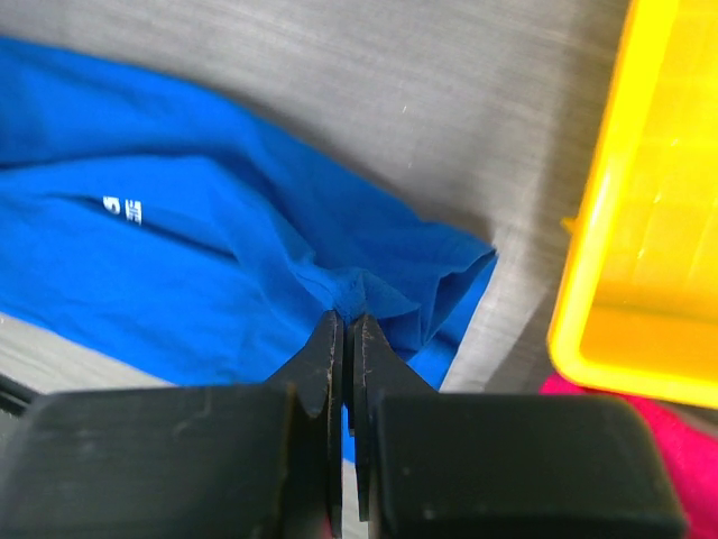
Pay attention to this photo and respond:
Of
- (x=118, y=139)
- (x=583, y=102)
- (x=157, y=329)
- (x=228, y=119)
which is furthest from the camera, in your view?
(x=157, y=329)

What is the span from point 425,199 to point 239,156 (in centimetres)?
11.0

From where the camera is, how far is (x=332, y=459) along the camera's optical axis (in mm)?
76

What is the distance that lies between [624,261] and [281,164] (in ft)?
0.633

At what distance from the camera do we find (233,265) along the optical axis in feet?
0.932

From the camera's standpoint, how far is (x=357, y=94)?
0.236 m

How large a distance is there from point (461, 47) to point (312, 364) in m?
0.189

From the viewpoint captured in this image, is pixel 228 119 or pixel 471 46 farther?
pixel 228 119

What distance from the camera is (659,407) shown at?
0.206m

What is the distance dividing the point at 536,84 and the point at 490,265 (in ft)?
0.311

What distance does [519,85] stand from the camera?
0.713 ft

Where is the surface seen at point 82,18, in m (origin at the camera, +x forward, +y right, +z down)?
(0.256, -0.164, -0.148)

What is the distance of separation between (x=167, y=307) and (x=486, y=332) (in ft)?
0.709

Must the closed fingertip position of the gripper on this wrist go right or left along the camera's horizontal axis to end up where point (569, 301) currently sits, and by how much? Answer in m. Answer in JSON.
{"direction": "right", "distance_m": 0.091}

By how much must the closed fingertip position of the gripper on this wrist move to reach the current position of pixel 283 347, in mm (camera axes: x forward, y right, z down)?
(145, -49, 35)

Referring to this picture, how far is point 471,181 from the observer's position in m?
0.238

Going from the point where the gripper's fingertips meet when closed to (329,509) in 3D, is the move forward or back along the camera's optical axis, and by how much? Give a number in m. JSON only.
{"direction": "back", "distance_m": 0.076}

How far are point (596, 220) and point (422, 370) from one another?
0.139 m

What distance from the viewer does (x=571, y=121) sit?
0.218m

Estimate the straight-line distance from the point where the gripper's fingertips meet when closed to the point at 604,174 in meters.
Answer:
0.111

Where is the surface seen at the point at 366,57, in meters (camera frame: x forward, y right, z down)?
(0.229, 0.003, -0.110)

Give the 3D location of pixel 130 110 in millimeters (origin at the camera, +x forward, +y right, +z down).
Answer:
(262, -139, -95)

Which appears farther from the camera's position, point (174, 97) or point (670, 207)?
point (174, 97)

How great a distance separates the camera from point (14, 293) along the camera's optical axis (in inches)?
13.20

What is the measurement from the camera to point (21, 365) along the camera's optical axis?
369 mm

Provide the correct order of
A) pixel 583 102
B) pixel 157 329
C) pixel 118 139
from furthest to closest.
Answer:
pixel 157 329, pixel 118 139, pixel 583 102
